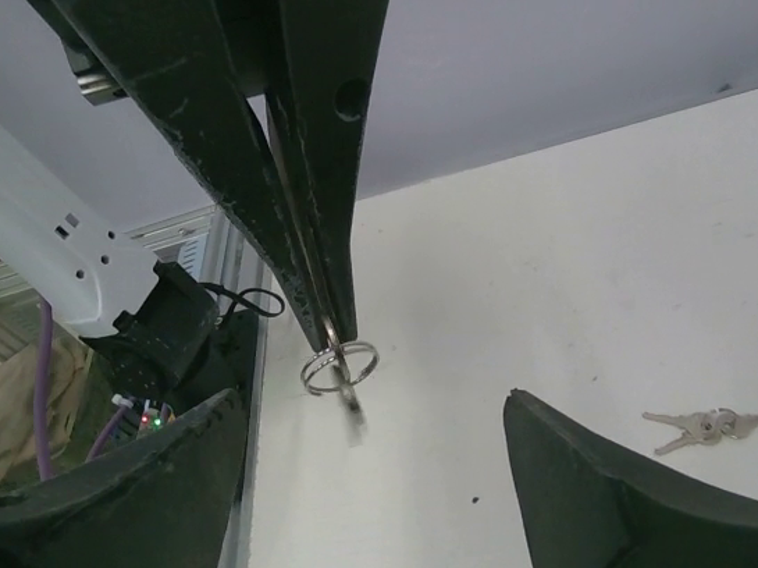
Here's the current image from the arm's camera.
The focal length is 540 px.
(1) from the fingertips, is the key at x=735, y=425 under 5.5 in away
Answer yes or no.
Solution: No
